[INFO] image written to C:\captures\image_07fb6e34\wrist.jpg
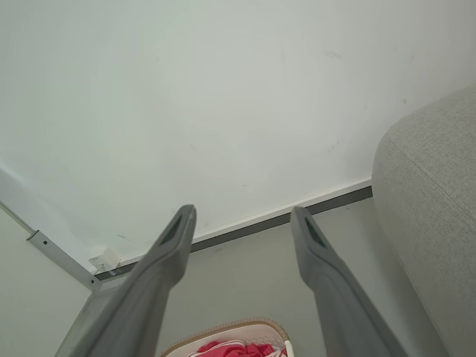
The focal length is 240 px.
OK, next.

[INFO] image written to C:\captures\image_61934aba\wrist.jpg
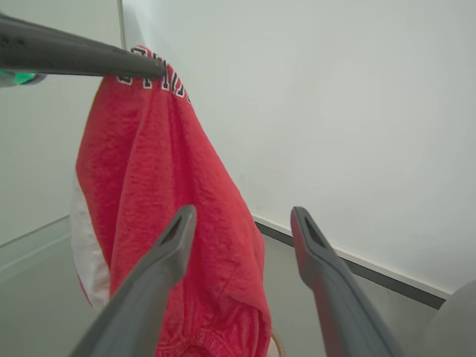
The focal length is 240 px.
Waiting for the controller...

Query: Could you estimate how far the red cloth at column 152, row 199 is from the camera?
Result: It's about 14.8 cm away.
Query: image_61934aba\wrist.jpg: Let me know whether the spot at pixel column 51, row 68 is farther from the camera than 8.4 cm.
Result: Yes.
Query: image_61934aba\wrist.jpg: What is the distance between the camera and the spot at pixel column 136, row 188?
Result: I'd estimate 14.5 cm.
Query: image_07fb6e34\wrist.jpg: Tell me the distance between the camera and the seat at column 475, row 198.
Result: It's 21.8 cm away.
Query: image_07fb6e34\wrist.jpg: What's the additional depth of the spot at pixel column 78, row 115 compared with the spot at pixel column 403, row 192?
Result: Roughly 37.9 cm.
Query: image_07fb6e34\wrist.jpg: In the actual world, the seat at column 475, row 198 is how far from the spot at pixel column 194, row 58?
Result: About 58.5 cm apart.
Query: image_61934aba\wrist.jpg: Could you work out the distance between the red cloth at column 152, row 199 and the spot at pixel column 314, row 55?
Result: Looks like 61.5 cm.
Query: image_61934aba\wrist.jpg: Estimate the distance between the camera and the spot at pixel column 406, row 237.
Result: It's 60.7 cm away.
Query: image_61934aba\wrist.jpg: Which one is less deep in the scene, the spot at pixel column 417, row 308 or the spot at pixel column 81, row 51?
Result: The spot at pixel column 81, row 51 is nearer the lens.
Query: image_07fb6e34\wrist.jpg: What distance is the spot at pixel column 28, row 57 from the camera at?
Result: 63.3 cm.
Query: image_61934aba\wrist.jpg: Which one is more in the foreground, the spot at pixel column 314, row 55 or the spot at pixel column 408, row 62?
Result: Closer: the spot at pixel column 408, row 62
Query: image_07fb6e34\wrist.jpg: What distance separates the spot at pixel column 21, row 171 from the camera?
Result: About 82.8 cm.
